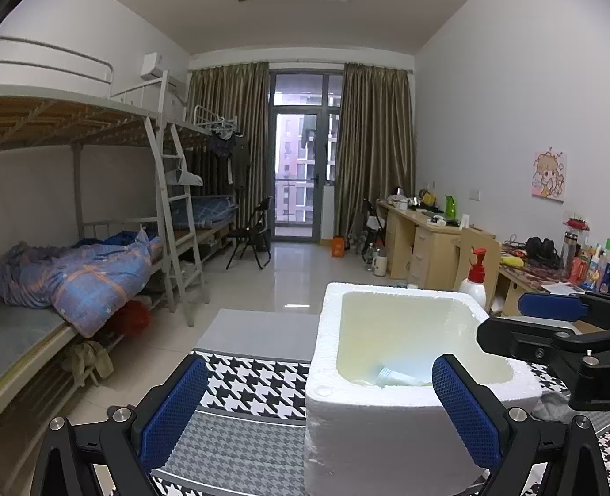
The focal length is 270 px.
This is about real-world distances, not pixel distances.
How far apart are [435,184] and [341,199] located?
4.214ft

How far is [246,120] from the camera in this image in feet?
11.194

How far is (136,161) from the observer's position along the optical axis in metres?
2.530

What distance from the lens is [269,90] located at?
337.4cm

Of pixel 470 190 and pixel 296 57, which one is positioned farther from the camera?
pixel 296 57

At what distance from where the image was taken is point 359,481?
15.4 cm

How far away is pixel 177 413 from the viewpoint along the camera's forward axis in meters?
0.073

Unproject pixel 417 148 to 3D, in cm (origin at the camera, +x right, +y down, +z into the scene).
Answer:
(150.0, -137.6, 329.7)

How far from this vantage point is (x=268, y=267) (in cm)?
295.9

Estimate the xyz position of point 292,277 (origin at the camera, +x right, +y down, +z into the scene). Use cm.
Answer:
(-12.1, 28.9, 269.4)

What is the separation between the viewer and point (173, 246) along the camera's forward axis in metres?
1.595

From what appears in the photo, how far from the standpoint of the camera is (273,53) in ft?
10.468

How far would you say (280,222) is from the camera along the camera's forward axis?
156.08 inches

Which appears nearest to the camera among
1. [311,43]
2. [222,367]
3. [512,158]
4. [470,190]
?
[222,367]

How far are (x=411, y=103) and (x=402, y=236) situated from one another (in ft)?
7.335

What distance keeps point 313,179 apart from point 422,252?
2.293m

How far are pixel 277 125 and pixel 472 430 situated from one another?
4024 mm

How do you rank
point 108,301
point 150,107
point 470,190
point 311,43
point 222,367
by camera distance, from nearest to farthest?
1. point 222,367
2. point 108,301
3. point 470,190
4. point 150,107
5. point 311,43

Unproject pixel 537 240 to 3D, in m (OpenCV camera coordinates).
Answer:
(1.185, -0.080, 1.017)

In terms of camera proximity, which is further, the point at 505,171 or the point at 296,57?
the point at 296,57

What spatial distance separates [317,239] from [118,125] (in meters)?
2.991

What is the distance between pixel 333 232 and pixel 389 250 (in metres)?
1.170
